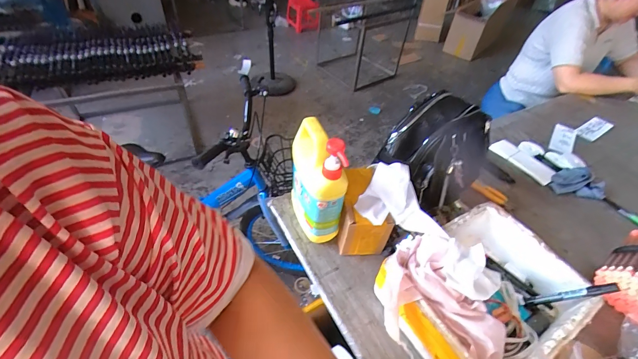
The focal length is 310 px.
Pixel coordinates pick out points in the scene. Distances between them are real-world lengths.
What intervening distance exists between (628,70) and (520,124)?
35.17 inches

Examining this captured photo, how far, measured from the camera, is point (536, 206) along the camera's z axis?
750 millimetres

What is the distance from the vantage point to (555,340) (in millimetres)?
439

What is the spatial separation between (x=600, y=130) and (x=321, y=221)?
106.2 centimetres

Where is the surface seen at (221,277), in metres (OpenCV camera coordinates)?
(-0.089, 0.089, 0.284)

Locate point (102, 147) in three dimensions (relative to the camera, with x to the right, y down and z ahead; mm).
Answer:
(-151, -22, 217)

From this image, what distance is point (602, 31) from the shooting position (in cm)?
132.6

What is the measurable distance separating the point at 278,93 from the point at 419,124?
5.710ft

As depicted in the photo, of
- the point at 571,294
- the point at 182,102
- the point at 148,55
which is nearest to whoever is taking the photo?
the point at 571,294

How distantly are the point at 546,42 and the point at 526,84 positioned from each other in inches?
7.10

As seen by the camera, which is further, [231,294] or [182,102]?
[182,102]

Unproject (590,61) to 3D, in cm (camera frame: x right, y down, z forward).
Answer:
(122.0, -53.2, 139.8)

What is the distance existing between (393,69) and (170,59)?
70.22 inches

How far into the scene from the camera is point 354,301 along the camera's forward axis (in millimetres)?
555

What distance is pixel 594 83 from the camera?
3.943 ft

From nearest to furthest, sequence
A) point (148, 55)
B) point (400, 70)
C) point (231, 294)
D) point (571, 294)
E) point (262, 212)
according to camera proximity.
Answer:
point (231, 294) → point (571, 294) → point (262, 212) → point (148, 55) → point (400, 70)

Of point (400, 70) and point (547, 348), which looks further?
point (400, 70)

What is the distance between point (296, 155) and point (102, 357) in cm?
44.7

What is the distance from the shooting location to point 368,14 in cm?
220.1

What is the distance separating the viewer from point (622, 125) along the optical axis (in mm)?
1064

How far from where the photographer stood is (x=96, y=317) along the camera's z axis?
17.3 centimetres

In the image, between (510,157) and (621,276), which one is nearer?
(621,276)

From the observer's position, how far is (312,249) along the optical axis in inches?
24.61
